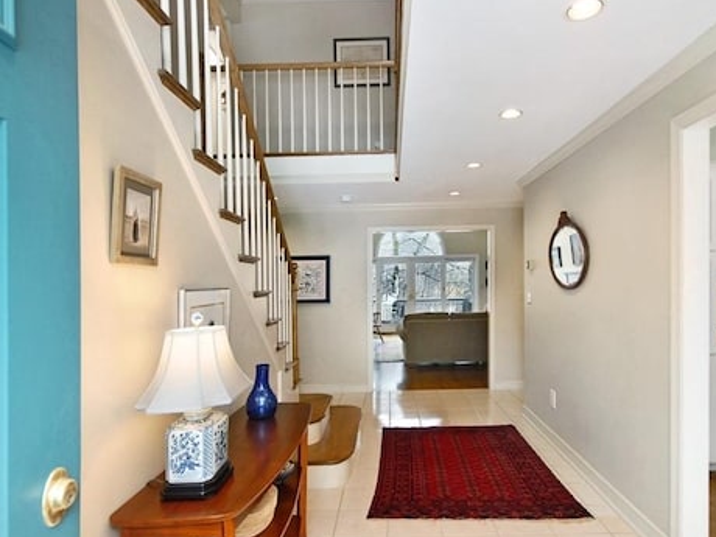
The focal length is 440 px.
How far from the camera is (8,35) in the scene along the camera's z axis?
587 mm

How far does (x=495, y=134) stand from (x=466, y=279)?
28.9ft

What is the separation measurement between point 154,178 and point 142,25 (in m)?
0.50

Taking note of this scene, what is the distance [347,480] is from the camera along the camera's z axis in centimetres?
301

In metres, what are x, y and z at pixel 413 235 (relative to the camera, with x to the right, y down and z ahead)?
(1.49, -0.83, 11.56)

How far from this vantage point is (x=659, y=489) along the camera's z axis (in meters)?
2.06

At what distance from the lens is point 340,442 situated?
10.7 feet

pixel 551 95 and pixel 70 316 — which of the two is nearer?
pixel 70 316

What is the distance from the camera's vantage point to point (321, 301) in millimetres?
5593

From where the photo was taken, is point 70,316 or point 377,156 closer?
point 70,316

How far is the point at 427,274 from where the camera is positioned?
38.1 ft

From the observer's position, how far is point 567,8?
164 cm

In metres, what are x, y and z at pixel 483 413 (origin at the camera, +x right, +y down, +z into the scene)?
(1.32, 1.52, 4.45)

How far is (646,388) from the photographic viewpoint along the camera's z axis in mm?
2193

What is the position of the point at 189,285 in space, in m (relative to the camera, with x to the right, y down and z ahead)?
(-0.69, 0.08, 1.86)

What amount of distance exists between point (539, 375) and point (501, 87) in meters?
2.64

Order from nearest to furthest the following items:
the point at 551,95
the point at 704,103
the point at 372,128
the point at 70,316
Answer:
the point at 70,316
the point at 704,103
the point at 551,95
the point at 372,128

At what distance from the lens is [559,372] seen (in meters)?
3.38

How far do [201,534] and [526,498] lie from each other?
84.7 inches

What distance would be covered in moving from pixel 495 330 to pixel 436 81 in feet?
12.8

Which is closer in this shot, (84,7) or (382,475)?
(84,7)

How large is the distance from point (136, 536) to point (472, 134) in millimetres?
2757

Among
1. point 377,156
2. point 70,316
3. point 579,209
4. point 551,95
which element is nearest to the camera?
point 70,316
